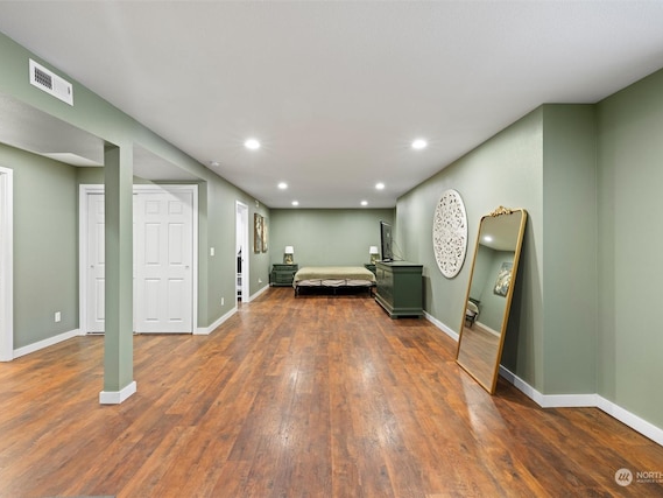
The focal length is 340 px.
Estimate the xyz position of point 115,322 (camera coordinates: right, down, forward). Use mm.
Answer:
(-1754, 597, 2735)

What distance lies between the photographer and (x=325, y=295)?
8.48 m

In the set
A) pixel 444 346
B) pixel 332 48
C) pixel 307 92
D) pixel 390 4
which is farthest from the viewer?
pixel 444 346

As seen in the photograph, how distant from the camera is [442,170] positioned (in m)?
5.01

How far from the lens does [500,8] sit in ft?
5.21

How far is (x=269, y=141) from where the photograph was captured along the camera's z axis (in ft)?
11.7

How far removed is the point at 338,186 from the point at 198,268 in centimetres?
296

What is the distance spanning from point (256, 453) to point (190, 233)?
3.49 metres

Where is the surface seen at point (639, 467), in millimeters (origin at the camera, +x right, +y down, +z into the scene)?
(1754, 1243, 1944)

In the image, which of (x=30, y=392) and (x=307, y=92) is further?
(x=30, y=392)

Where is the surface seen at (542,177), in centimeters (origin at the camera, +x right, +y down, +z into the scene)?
(169, -57, 272)

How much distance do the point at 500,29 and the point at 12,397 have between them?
4399 mm

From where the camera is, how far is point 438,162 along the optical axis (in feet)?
15.1

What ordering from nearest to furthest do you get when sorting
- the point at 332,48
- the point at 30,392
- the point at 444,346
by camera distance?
the point at 332,48 → the point at 30,392 → the point at 444,346

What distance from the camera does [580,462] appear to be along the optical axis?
1.99m

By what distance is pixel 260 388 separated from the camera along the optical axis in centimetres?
298

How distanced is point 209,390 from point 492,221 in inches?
124

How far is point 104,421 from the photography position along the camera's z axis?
244cm

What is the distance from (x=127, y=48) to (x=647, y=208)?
11.1 feet

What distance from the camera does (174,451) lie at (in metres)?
2.07

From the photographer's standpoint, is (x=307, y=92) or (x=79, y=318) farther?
(x=79, y=318)

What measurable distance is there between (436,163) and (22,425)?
16.2 feet

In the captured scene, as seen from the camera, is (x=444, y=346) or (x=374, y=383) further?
(x=444, y=346)
